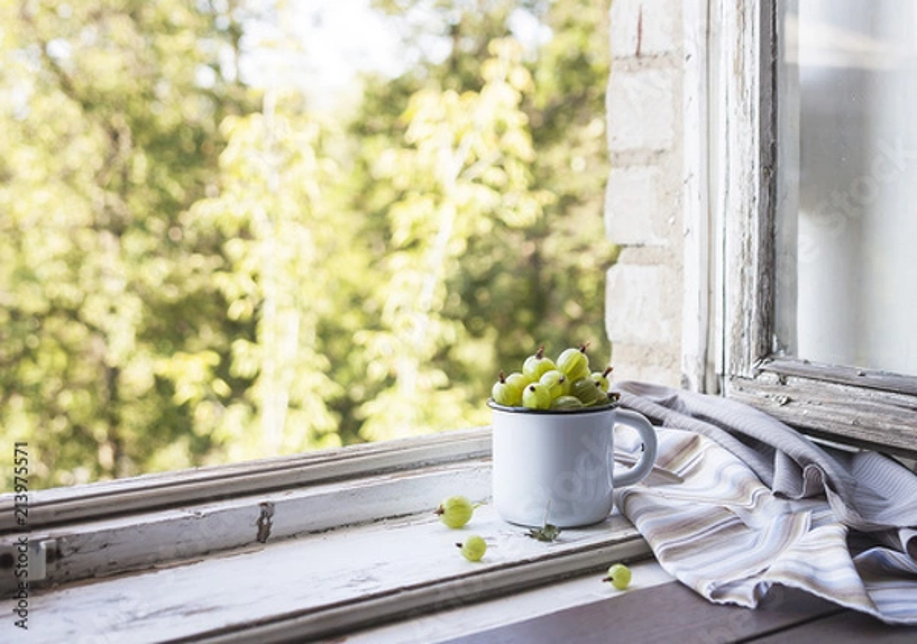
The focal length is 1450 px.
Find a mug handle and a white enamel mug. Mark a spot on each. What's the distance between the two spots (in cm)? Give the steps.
Mug handle: at (647, 447), depth ≈ 104.1 cm
White enamel mug: at (563, 464), depth ≈ 99.9 cm
Offset across the image ≈ 6.4 cm
Depth offset = 104.1 - 99.9 = 4.2 cm
Straight-line distance = √(offset across the image² + depth offset²) = √(6.4² + 4.2²) = 7.7 cm
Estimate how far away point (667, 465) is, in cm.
109.8
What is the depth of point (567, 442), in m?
1.00
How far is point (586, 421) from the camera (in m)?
1.00
